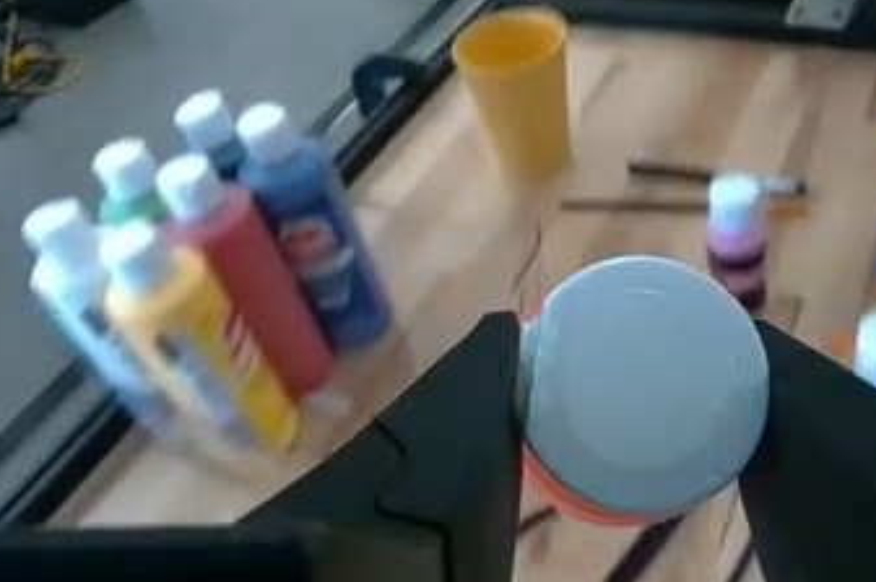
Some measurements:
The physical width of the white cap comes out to 26 mm.
